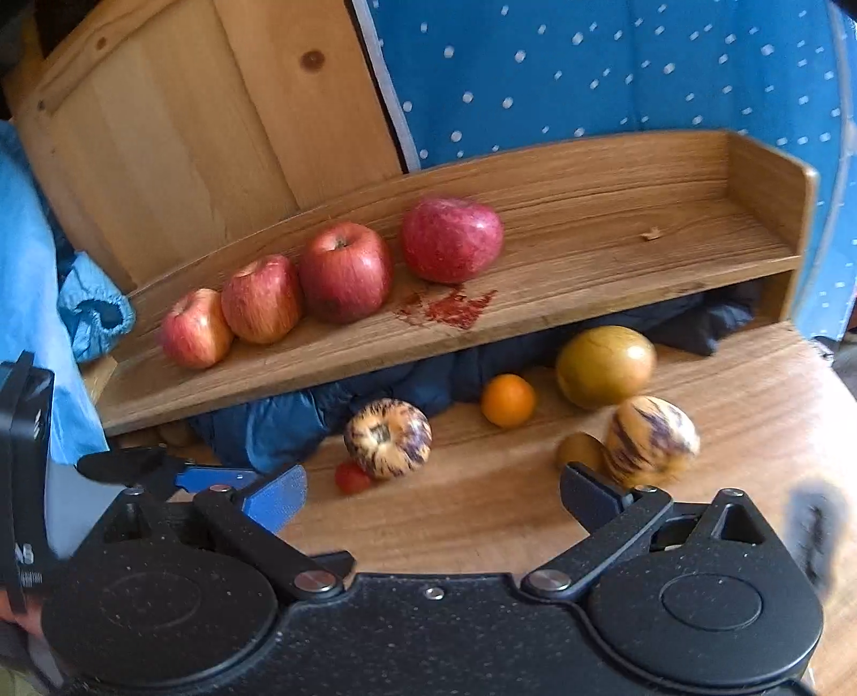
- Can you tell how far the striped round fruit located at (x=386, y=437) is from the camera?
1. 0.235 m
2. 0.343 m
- 1. 0.235 m
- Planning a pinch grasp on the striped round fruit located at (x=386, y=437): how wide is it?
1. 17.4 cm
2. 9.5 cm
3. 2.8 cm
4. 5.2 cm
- 4. 5.2 cm
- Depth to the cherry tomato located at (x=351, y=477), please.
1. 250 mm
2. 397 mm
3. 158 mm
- 1. 250 mm
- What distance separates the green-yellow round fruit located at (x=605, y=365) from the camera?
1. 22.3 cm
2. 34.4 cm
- 1. 22.3 cm
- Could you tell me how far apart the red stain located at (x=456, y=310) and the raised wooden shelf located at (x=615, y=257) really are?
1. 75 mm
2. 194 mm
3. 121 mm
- 3. 121 mm
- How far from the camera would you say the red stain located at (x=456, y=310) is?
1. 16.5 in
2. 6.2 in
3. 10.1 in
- 3. 10.1 in
